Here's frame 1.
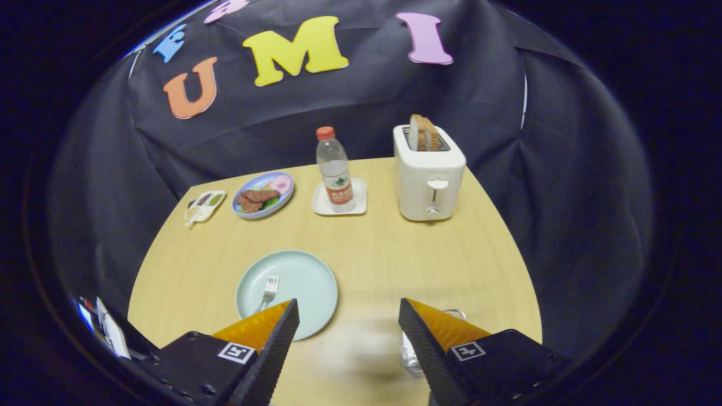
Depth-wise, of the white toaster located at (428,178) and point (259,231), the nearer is the white toaster located at (428,178).
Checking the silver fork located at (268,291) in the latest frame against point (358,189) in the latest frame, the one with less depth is the silver fork located at (268,291) in the latest frame.
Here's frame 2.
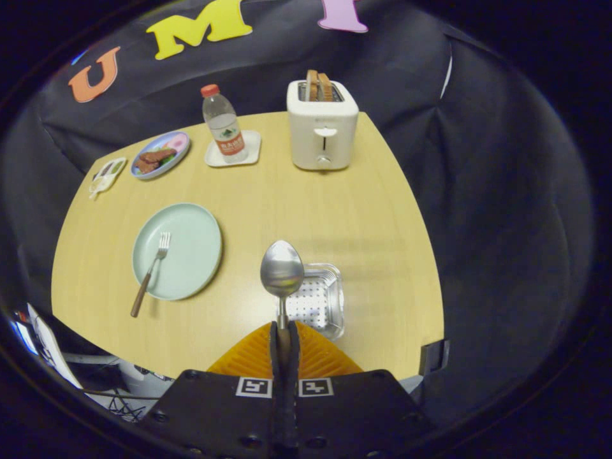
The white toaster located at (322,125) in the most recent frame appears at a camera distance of 30.5 centimeters.
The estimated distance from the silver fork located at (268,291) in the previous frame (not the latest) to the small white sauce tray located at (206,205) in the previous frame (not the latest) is 47.0 centimeters.
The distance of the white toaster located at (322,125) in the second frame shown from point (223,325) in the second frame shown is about 41.9 centimeters.
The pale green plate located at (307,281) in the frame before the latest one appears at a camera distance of 34.8 centimeters.
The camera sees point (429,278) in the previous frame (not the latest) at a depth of 33.8 centimeters.
